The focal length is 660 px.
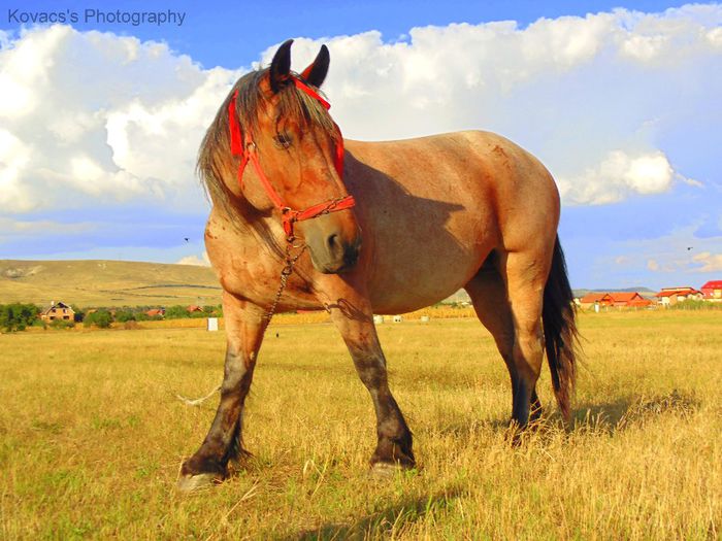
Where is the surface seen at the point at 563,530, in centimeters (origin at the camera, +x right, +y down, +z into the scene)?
(102, 131, 335)

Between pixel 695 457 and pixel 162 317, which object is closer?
pixel 695 457

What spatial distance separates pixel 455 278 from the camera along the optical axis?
5.68 metres

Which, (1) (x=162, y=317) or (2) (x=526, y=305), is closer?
(2) (x=526, y=305)

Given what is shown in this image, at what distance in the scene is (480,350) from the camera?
19703 millimetres

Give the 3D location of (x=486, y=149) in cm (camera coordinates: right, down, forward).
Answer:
(120, -115, 633)

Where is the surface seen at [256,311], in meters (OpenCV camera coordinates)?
(-0.79, 0.31, 5.00)

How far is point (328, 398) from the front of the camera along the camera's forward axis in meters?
9.11

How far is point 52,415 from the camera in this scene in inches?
319

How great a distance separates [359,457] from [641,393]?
224 inches

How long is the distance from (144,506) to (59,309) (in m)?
80.4

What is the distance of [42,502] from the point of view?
14.0ft

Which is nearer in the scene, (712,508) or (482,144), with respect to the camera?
(712,508)

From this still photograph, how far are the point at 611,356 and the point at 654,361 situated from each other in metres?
1.56

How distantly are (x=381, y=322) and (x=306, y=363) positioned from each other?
120 ft

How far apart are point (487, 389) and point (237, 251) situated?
6.79m

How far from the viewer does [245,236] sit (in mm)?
4680

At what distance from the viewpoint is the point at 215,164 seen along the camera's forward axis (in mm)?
4625

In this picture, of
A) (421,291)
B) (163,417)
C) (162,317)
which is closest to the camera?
(421,291)

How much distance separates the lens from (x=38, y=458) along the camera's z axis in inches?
223

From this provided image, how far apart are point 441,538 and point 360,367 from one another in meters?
1.56

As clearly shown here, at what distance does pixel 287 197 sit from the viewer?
4.25 m

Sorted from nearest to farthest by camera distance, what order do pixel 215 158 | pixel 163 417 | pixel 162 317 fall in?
pixel 215 158 → pixel 163 417 → pixel 162 317
